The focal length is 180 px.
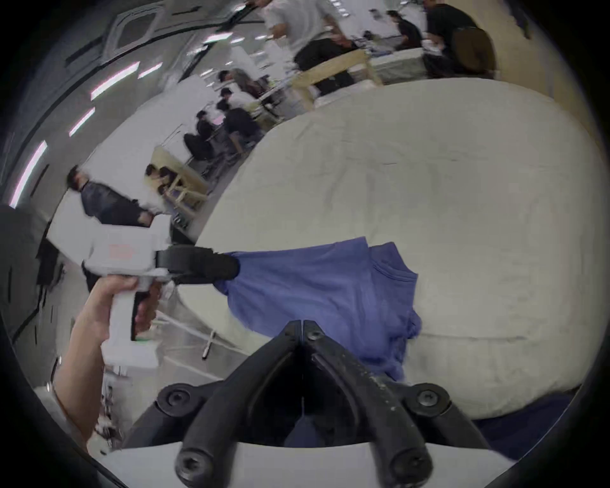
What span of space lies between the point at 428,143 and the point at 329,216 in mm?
337

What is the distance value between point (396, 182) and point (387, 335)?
30.6 cm

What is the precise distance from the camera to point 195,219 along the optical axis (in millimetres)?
3444

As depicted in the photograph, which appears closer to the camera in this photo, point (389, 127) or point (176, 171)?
point (389, 127)

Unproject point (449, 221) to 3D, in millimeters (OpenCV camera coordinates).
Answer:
(250, -39, 246)

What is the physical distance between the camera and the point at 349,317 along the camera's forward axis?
0.231m

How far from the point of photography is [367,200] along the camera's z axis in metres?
0.365

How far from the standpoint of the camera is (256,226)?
538 mm

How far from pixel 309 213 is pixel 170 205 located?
419.3 cm

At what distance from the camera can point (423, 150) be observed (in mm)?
348

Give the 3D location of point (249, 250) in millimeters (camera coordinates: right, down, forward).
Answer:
(-157, 18, 494)

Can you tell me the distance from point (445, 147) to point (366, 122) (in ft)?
1.093

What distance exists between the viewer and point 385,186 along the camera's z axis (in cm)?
35.9

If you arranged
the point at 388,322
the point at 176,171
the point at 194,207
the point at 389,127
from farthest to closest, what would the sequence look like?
the point at 194,207 → the point at 176,171 → the point at 389,127 → the point at 388,322

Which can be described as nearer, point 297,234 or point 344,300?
point 344,300

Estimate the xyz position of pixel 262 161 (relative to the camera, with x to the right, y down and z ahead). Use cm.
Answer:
(-20.9, -41.4, 82.7)

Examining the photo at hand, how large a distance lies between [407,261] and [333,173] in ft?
1.058

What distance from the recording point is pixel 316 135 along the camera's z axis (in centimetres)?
68.2

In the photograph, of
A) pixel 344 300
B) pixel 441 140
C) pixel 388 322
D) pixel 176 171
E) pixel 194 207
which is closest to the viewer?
pixel 388 322

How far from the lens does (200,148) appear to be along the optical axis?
3423 millimetres

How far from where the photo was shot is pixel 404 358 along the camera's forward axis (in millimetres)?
191

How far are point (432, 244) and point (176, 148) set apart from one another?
19.482 ft
